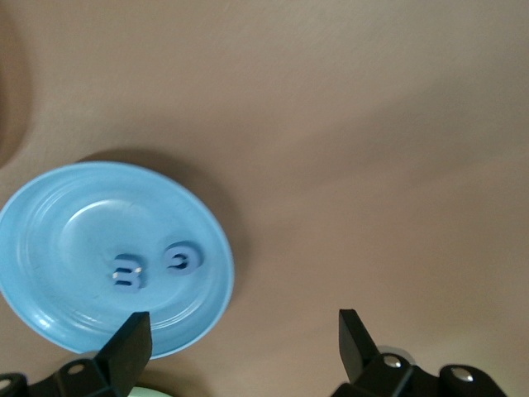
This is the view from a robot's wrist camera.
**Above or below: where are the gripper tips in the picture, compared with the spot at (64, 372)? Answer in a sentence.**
In the picture, the gripper tips are above the spot at (64, 372).

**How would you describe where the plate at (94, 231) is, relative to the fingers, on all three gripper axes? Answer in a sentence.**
That's 139 mm to the left, 18 mm up and 121 mm forward.

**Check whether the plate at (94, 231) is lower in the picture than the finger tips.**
No.

